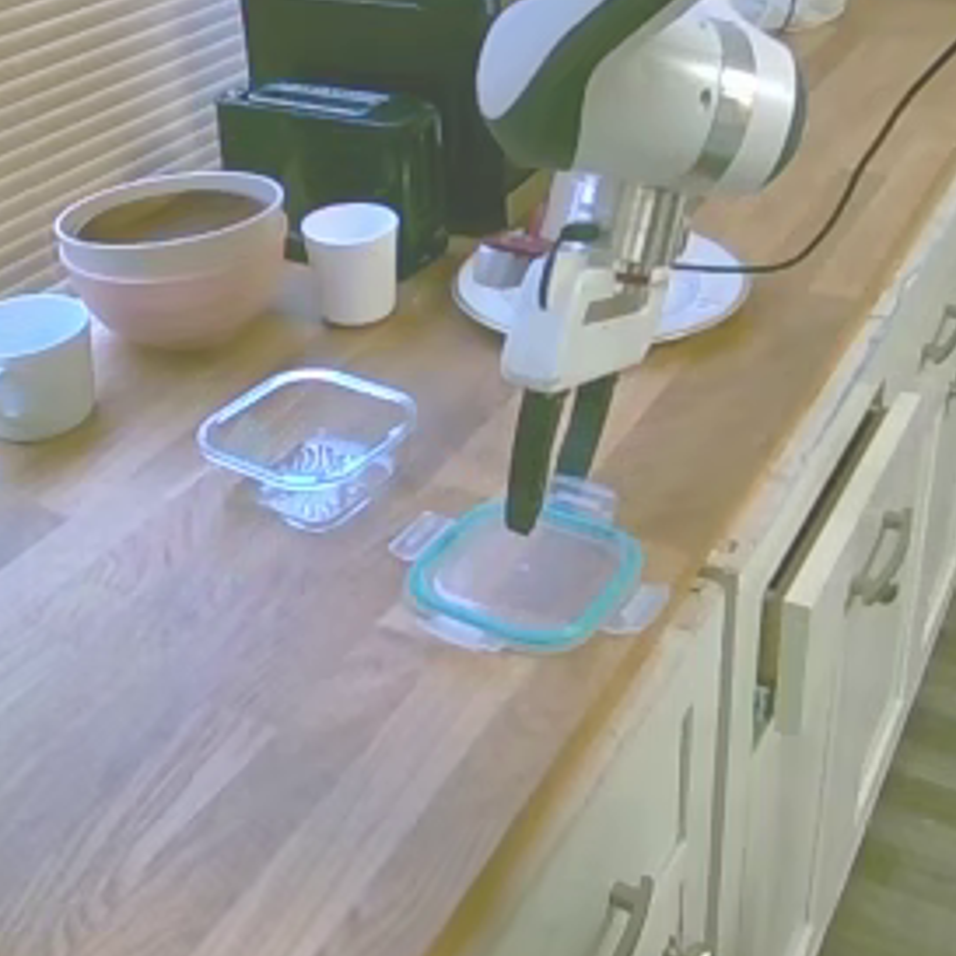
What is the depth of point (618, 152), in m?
0.730
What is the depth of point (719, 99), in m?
0.725
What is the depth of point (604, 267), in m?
0.824
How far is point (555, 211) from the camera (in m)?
0.848
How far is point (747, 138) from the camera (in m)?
0.734
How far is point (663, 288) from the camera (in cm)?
93.9
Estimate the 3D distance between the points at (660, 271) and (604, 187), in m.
0.096
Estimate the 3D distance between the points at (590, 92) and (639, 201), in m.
0.140
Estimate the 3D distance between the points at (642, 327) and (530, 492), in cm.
15.1
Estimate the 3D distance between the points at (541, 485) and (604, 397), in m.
0.102
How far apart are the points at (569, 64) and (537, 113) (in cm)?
3.5
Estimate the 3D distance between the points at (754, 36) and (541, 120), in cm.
13.6
